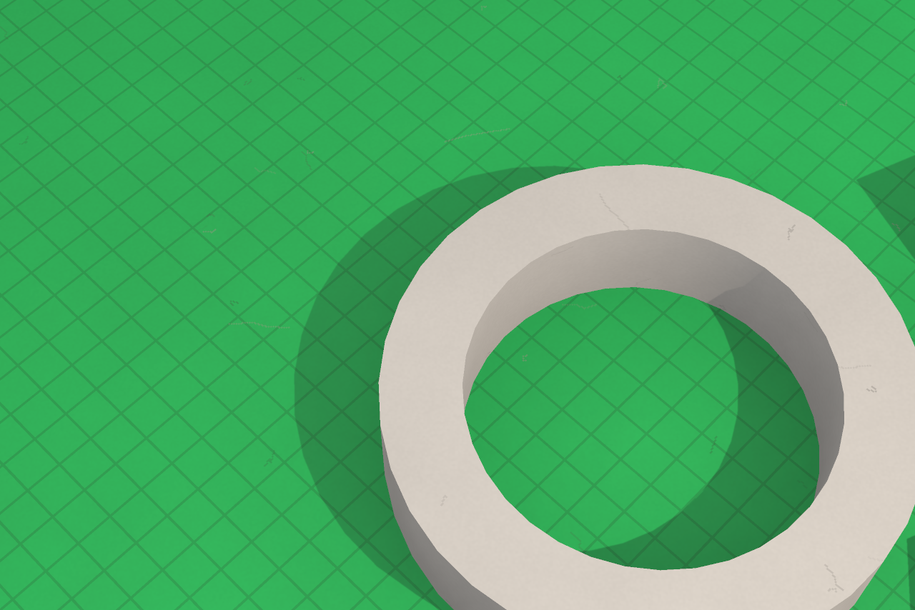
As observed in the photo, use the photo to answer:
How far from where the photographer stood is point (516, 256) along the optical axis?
0.325 meters

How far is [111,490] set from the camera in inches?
12.77

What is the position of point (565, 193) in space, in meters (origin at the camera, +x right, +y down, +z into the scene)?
(0.023, -0.024, 0.333)

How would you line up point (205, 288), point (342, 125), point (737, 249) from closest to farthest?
point (737, 249), point (205, 288), point (342, 125)

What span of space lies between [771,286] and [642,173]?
3.7 centimetres

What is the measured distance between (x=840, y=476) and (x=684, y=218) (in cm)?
6.5

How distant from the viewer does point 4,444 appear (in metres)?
0.330

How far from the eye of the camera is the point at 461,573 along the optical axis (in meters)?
0.290

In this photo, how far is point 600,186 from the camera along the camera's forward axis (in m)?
0.334

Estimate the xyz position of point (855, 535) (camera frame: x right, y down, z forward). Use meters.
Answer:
(0.075, 0.044, 0.294)

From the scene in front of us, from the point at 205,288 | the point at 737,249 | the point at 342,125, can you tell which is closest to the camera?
the point at 737,249

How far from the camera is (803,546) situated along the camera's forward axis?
0.962 ft

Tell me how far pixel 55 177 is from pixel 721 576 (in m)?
0.180

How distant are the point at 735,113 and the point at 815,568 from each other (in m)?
0.127

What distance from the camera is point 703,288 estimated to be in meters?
0.343

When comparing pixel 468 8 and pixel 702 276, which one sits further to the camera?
pixel 468 8

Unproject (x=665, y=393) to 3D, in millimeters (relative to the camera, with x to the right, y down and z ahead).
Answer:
(45, 19, 336)

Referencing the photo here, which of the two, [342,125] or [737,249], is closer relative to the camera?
[737,249]

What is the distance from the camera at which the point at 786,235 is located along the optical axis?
32.8cm

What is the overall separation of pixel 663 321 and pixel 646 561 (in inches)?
2.23

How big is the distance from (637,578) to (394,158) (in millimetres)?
125

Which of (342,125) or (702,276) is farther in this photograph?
(342,125)

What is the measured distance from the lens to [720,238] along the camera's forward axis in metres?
0.328
